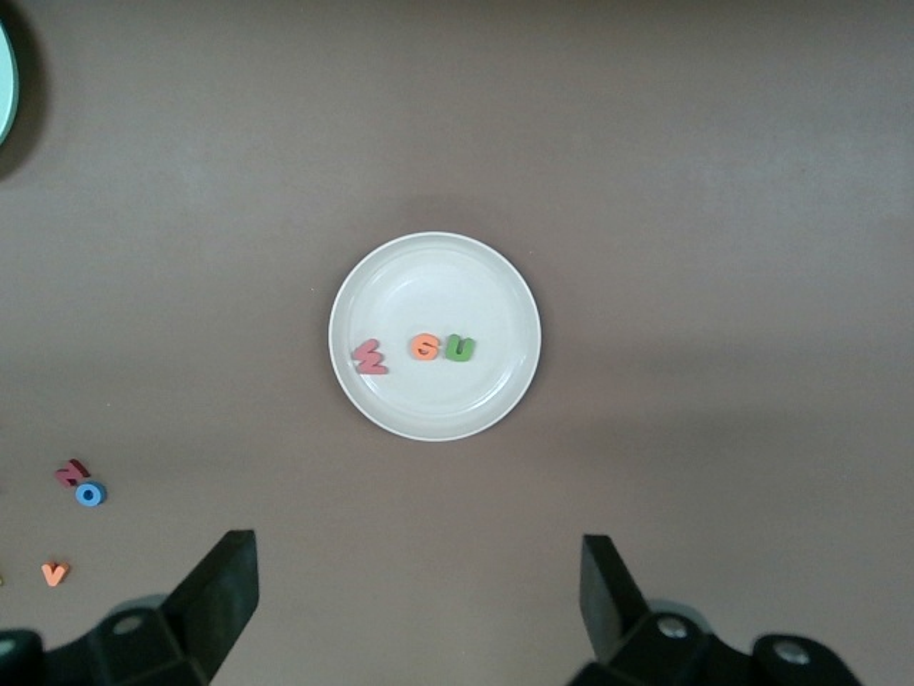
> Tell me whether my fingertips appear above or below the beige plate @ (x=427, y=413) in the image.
In the image, the fingertips are below the beige plate @ (x=427, y=413).
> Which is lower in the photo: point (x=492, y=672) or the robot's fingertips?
Point (x=492, y=672) is lower in the photo.
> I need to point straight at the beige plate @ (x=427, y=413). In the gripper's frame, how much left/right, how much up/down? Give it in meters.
You'd move 0.018m to the left and 0.052m down.
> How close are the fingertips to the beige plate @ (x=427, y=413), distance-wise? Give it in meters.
That's about 0.385m.
